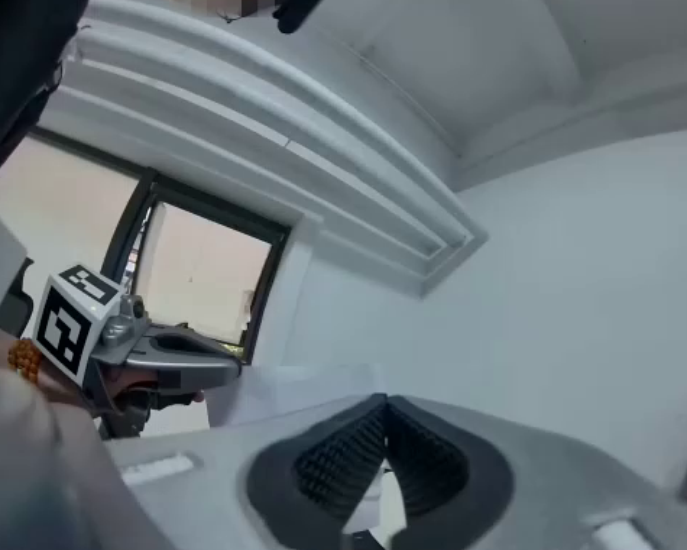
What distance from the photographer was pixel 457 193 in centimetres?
167.5

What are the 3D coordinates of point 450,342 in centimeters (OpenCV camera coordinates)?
(70.6, 45.0, 129.8)

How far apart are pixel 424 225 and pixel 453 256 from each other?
1.134 feet

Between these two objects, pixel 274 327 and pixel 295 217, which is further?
pixel 295 217

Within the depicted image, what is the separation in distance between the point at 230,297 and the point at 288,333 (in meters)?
0.476

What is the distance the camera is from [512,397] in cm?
83.0

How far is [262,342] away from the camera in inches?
43.90

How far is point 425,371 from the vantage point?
138.8 centimetres

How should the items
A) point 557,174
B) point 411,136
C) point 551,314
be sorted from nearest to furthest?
point 551,314 → point 557,174 → point 411,136

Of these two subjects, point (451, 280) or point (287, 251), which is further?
point (451, 280)

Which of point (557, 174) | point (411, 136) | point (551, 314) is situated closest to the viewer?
point (551, 314)

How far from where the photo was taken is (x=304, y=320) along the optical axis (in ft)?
4.012

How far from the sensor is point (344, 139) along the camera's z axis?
4.088 feet

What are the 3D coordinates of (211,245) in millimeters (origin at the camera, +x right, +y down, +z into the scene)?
(-812, -186, 1281)

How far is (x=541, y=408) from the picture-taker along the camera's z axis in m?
0.683

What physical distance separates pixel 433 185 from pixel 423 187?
54 mm

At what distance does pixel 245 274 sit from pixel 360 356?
902 millimetres

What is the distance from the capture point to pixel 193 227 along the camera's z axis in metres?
1.237

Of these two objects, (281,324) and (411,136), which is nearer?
(281,324)

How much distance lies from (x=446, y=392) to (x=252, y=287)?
1.417 m

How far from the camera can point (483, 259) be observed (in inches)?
49.98

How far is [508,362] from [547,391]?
261 millimetres

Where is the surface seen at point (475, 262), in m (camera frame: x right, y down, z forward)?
(0.893, -0.094, 1.323)
